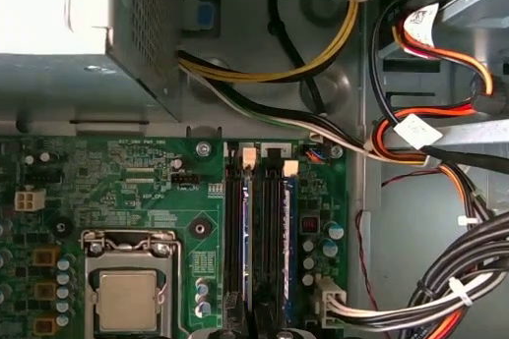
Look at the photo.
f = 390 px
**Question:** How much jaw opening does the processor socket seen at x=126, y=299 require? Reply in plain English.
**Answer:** 3.2 cm

